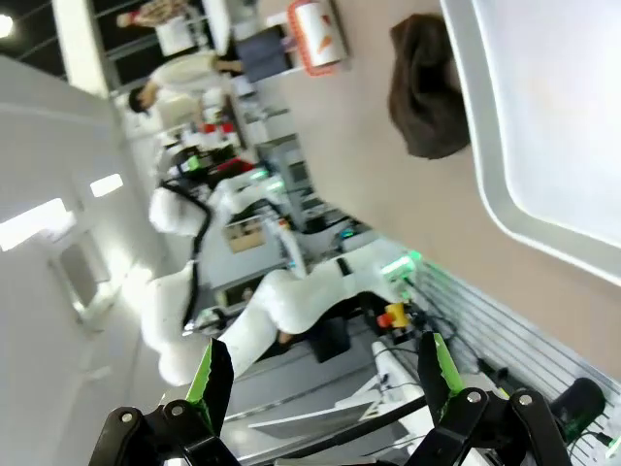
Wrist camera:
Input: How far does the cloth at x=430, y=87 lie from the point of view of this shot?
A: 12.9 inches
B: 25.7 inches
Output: A
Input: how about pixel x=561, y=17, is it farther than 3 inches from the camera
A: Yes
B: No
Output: A
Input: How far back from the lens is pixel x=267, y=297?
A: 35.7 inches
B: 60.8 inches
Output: A
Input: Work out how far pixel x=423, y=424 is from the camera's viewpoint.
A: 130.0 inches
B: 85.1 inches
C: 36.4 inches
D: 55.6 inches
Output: C
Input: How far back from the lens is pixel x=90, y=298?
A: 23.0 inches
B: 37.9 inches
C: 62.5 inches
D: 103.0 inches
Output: D
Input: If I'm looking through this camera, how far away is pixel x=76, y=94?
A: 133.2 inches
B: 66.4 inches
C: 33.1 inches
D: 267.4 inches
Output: A
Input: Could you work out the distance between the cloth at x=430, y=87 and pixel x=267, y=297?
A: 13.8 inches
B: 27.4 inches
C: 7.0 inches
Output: B
